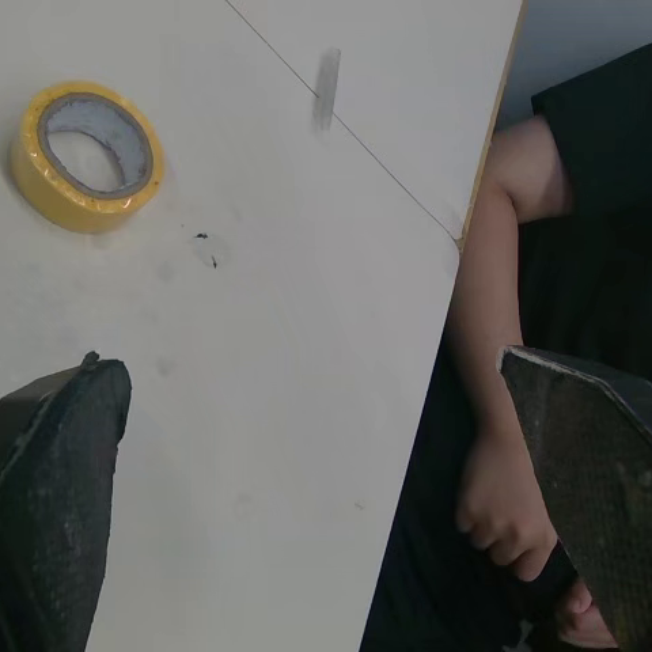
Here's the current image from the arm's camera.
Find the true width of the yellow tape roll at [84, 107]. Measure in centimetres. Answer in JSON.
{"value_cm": 4.6}
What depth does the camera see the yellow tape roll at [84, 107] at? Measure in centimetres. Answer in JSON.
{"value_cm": 18.3}
